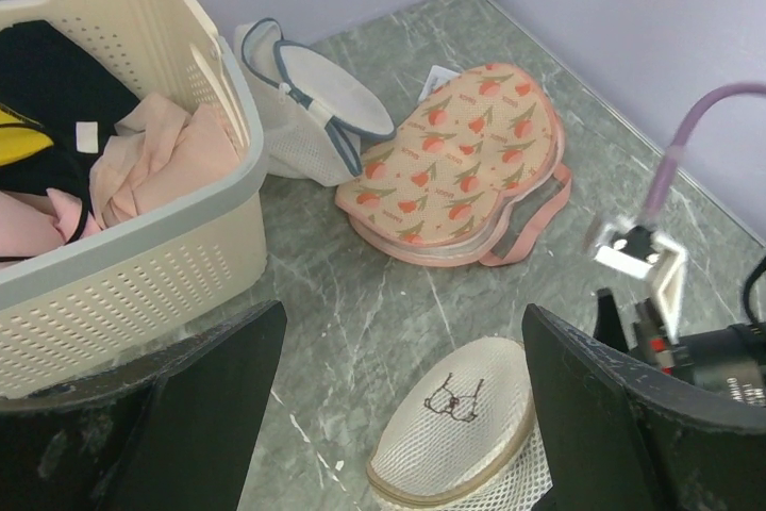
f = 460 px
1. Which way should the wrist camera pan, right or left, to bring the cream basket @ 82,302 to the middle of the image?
Left
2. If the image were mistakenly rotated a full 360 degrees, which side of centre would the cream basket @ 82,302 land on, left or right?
Left
